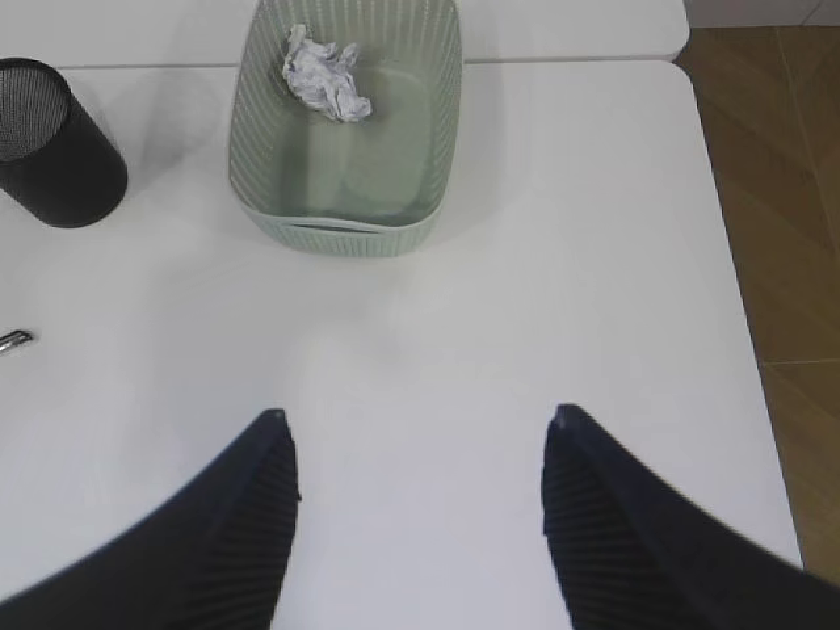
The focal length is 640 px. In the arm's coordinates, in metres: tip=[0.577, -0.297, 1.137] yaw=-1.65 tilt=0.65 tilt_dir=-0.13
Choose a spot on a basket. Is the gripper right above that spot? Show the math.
Basket: pixel (343, 189)
Where the gripper would land: (390, 433)
Offset right in the image ~ -0.038 m
Offset up in the image ~ 0.196 m
Image right, in the arm's axes = (cos(yaw), sin(yaw)) = (cos(-1.65), sin(-1.65)) = (-0.079, -0.997)
Image up, in the arm's axes = (-sin(yaw), cos(yaw)) = (0.997, -0.079)
Move = offset right * image right + offset up * image up = -0.038 * (-0.079, -0.997) + 0.196 * (0.997, -0.079) = (0.198, 0.022) m
Target = tip + move = (0.577, -0.297) + (0.198, 0.022) = (0.775, -0.275) m
Distance to move = sqrt(0.198**2 + 0.022**2) = 0.199 m
Lined up (within 0.02 m)? 0.199 >= 0.02, so no
